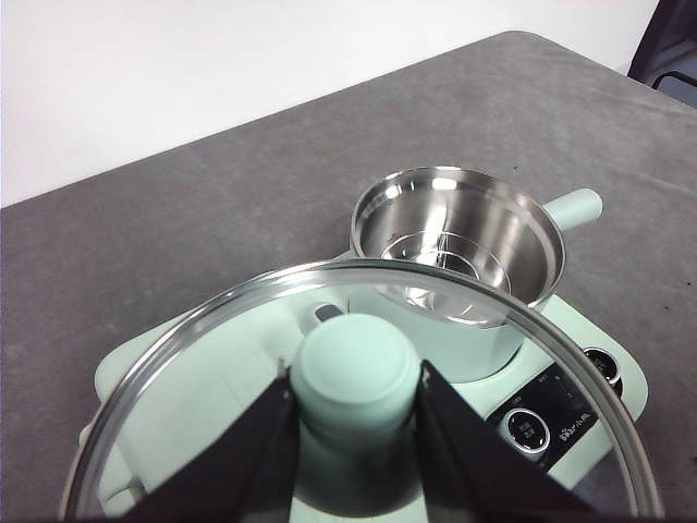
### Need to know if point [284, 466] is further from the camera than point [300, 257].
No

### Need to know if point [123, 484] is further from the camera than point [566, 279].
No

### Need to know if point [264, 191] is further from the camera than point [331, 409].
Yes

